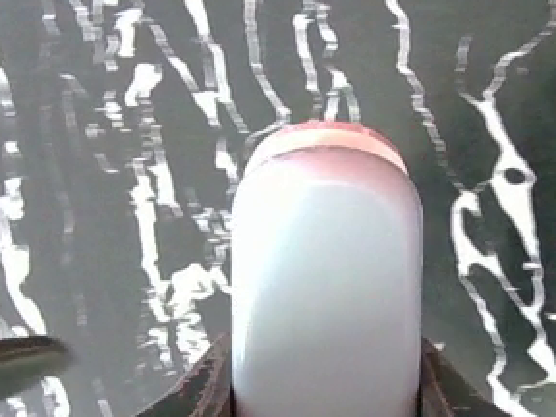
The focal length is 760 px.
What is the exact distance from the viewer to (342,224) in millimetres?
114

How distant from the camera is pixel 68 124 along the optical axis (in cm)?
33.1

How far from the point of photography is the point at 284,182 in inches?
4.52

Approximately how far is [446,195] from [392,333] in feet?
0.319

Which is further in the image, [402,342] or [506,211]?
[506,211]

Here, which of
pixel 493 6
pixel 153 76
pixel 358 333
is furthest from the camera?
pixel 153 76

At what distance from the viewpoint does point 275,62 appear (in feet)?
0.786

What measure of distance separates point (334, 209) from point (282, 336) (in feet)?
0.069

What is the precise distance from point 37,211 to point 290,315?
277mm

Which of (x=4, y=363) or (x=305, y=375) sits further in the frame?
(x=4, y=363)

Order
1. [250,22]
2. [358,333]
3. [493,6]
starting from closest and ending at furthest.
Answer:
[358,333]
[493,6]
[250,22]

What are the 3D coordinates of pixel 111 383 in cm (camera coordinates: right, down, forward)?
(-7.7, 8.2, 35.5)

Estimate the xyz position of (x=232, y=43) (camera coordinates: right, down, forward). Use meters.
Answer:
(-0.014, -0.053, 0.251)

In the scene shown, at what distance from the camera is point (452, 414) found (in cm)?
9.9

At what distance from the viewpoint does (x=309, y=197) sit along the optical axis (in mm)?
115

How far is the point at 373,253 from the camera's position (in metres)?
0.113

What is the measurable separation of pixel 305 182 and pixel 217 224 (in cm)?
16.4

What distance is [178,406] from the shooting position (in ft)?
0.345

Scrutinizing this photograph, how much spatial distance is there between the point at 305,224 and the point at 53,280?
11.10 inches

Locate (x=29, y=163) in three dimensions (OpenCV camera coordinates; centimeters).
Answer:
(-11.4, -2.0, 36.1)

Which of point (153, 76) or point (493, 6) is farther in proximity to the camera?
point (153, 76)

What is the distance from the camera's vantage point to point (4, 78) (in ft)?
1.183
